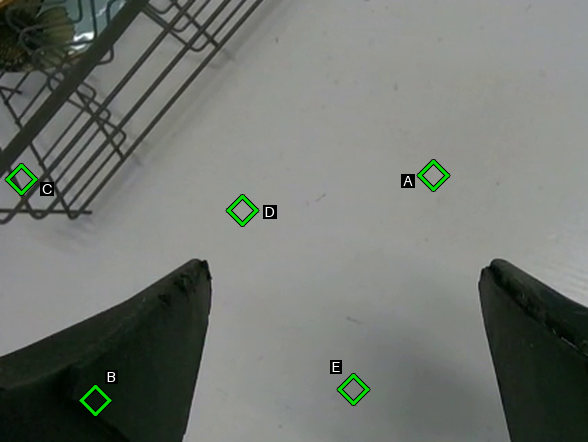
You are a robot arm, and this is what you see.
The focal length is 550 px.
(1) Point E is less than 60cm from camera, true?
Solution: Yes
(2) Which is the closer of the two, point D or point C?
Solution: Point D
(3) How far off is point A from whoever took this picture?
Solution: About 31.4cm
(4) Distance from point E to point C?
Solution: About 35.6cm
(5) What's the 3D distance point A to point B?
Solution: About 25.8cm
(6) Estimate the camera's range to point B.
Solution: About 8.7cm
